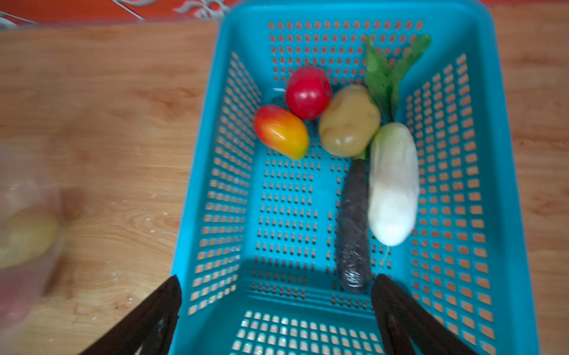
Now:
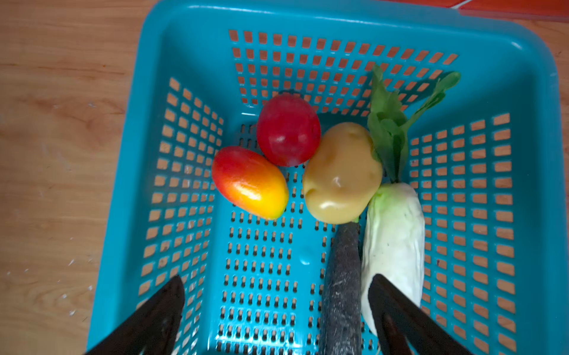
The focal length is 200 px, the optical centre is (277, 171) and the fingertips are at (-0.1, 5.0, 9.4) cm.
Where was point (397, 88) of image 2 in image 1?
[387, 54]
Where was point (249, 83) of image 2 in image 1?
[280, 62]
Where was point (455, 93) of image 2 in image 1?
[430, 52]
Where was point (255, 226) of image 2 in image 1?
[284, 169]
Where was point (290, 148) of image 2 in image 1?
[309, 100]
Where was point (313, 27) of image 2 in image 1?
[322, 13]
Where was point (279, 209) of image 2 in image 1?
[302, 148]
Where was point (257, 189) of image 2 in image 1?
[287, 130]
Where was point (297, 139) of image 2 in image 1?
[314, 93]
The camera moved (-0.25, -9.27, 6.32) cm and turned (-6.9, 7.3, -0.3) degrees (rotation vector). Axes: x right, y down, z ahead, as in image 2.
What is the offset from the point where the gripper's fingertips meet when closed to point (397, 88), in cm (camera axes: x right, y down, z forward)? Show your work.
Match in image 1: (387, 54)
Lens distortion: small, but non-square pixels can throw off triangulation
Estimated depth ≈ 17.5 cm
Right of the camera ≈ 10.5 cm
Down from the camera ≈ -6.8 cm
Offset = (right, down, depth) − fingertips = (10.5, -6.8, 17.5) − (-0.1, 5.0, 9.4) = (10.6, -11.8, 8.1) cm
Would the fingertips close on that exact spot? no
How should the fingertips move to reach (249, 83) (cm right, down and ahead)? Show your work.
Match in image 1: (280, 62)
Lens distortion: small, but non-square pixels can throw off triangulation
Estimated depth ≈ 18.6 cm
Right of the camera ≈ -2.6 cm
Down from the camera ≈ -7.7 cm
Offset = (right, down, depth) − fingertips = (-2.6, -7.7, 18.6) − (-0.1, 5.0, 9.4) = (-2.5, -12.7, 9.2) cm
Would the fingertips close on that exact spot? no
